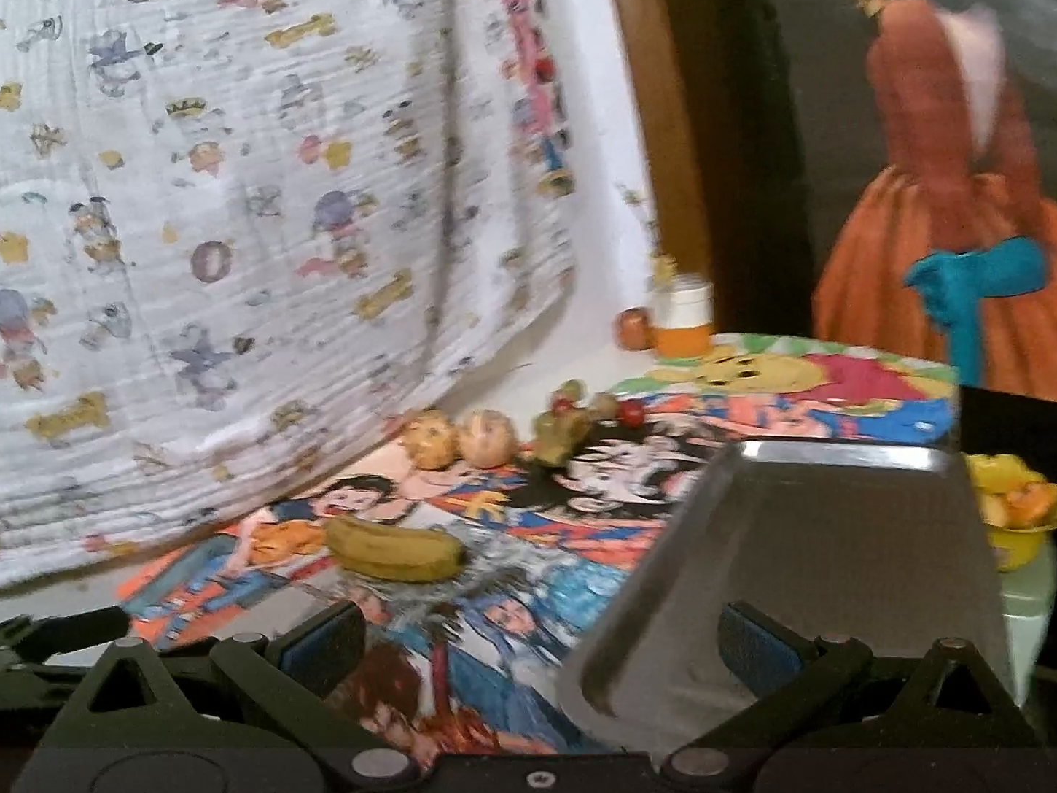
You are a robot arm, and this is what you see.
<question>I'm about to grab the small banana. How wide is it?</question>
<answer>About 3.4 cm</answer>
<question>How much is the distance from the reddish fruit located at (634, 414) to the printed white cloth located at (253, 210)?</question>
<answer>About 38.4 cm</answer>
